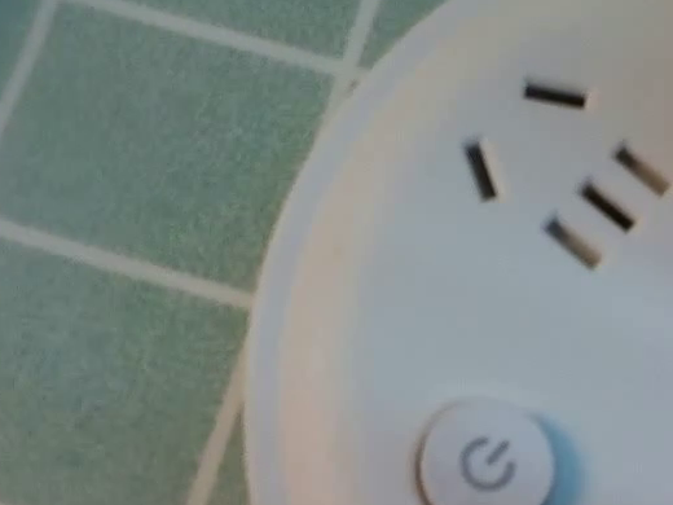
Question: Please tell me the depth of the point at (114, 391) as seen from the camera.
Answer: 16.5 cm

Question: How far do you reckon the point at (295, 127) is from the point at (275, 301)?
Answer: 4.1 cm

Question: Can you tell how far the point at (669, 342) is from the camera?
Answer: 13.3 cm

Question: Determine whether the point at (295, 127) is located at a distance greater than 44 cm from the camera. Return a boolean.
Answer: False

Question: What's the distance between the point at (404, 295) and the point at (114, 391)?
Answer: 5.0 cm

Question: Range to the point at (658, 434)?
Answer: 13.0 cm

